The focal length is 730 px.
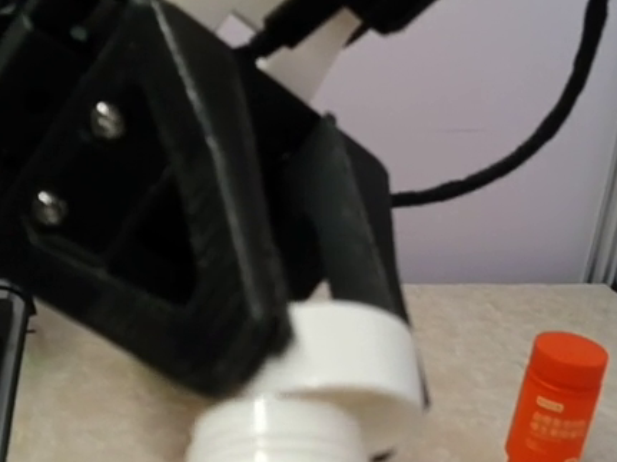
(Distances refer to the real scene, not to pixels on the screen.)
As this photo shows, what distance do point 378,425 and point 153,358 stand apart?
0.112ft

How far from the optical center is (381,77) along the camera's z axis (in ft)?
2.667

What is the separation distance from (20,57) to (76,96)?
0.056 ft

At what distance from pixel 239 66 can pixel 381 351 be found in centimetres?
8.4

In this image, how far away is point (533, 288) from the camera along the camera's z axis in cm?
89.4

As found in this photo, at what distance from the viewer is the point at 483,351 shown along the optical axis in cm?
70.4

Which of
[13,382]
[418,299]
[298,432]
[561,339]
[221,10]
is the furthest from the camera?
[418,299]

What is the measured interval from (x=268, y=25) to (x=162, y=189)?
0.054m

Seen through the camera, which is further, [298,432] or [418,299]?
[418,299]

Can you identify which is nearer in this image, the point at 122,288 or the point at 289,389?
the point at 289,389

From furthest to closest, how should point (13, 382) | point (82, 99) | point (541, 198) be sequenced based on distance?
point (541, 198) > point (13, 382) > point (82, 99)

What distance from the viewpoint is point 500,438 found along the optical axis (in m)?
0.555

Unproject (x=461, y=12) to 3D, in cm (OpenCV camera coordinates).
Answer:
(17.7, -25.1, 81.4)

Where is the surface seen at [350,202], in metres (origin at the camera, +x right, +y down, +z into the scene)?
(0.008, -0.006, 0.146)

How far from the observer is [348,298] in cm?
13.1

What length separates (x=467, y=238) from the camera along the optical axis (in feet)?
3.018

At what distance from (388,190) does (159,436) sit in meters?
0.387

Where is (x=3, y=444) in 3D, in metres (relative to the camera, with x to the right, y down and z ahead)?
(-0.207, 0.146, 0.463)

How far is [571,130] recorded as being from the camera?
914 mm

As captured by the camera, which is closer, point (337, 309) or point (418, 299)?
point (337, 309)

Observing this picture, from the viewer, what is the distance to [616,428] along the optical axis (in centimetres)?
58.7

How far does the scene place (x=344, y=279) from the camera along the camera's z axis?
0.134m

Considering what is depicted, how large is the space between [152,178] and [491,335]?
2.139 feet
